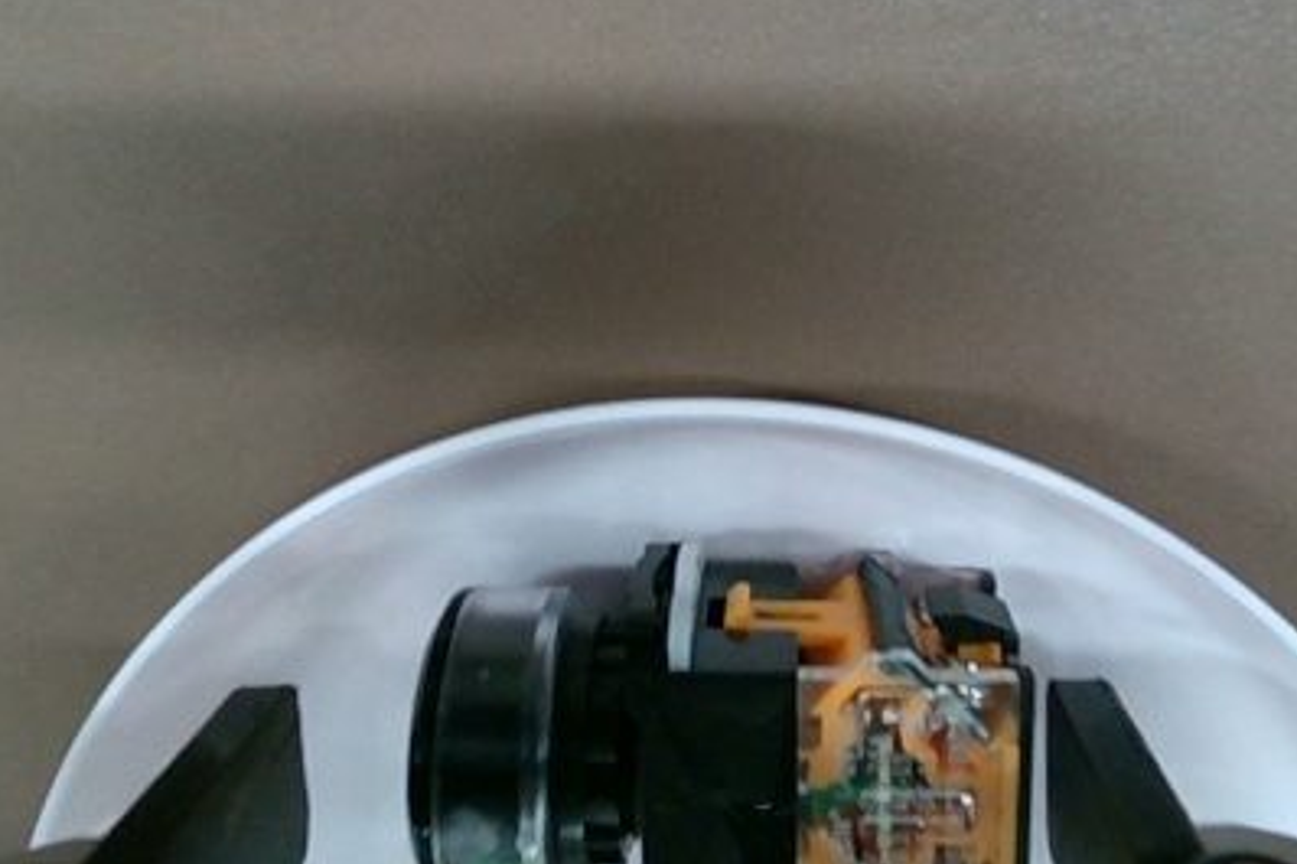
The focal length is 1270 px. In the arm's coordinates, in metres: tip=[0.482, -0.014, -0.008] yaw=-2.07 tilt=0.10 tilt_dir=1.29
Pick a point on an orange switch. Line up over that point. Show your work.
Orange switch: pixel (728, 758)
Spot straight below the gripper: (674, 705)
Error right in the picture ≈ 0.011 m
Error up in the picture ≈ 0.009 m, ignoring height (the point only appears below the landing spot because of the viewpoint)
Picture right, in the arm's axes = (cos(yaw), sin(yaw)) = (cos(-2.07), sin(-2.07)) = (-0.479, -0.878)
Picture up, in the arm's axes = (-sin(yaw), cos(yaw)) = (0.878, -0.479)
Move = error right × picture right + error up × picture up = 0.011 × (-0.479, -0.878) + 0.009 × (0.878, -0.479) = (0.003, -0.014) m
New position = tip + move = (0.482, -0.014) + (0.003, -0.014) = (0.485, -0.028) m
Distance to move = √(0.003² + (-0.014)²) = 0.014 m
Lined up before moving (within 0.02 m)? 0.014 < 0.02, so yes
